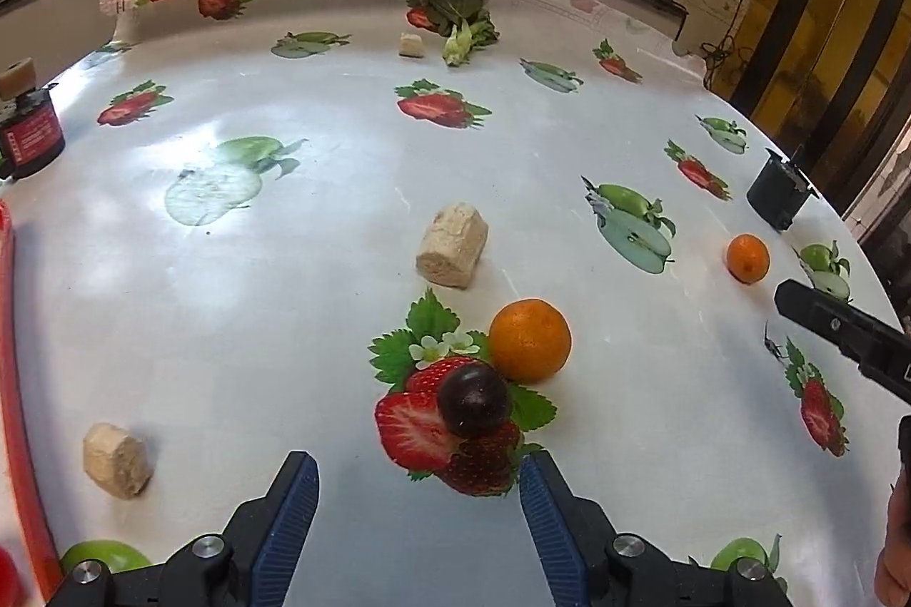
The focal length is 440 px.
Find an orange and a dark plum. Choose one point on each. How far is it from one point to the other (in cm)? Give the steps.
Orange: at (530, 339), depth ≈ 16.9 cm
Dark plum: at (474, 398), depth ≈ 15.8 cm
Difference across the image ≈ 3.2 cm
Depth difference = 16.9 - 15.8 = 1.1 cm
Total distance = sqrt(difference across the image^2 + depth difference^2) = sqrt(3.2^2 + 1.1^2) = 3.4 cm
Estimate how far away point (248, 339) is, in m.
0.18
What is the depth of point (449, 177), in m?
0.26
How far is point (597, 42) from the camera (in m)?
0.49
